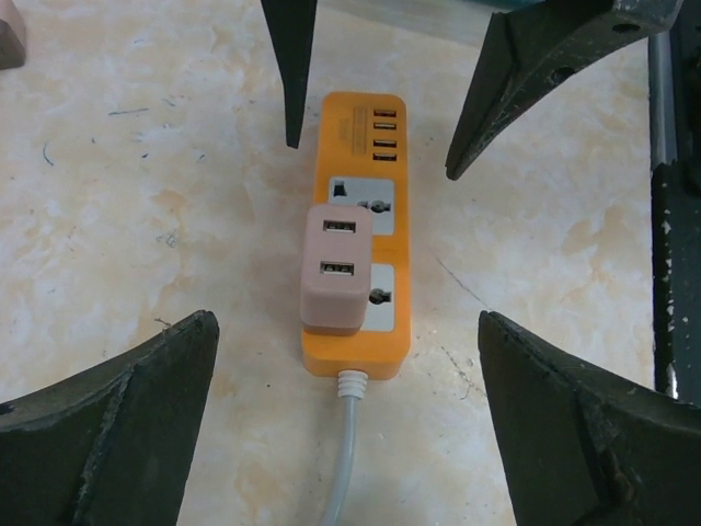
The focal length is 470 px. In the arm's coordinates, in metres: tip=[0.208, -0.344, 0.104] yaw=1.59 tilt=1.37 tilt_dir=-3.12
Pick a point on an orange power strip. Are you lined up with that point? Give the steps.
Orange power strip: at (363, 167)
Going straight down, the gripper lands at: (349, 384)
Offset right in the picture ≈ 0.008 m
Offset up in the picture ≈ 0.110 m
Picture right, in the arm's axes = (cos(yaw), sin(yaw)) = (cos(1.59), sin(1.59)) = (-0.019, 1.000)
Picture up, in the arm's axes = (-sin(yaw), cos(yaw)) = (-1.000, -0.019)
Move = offset right × picture right + offset up × picture up = 0.008 × (-0.019, 1.000) + 0.110 × (-1.000, -0.019) = (-0.110, 0.006) m
New position = tip + move = (0.208, -0.344) + (-0.110, 0.006) = (0.098, -0.338) m
Distance to move = √((-0.110)² + 0.006²) = 0.110 m
Lined up (within 0.02 m)? 0.110 ≥ 0.02, so no
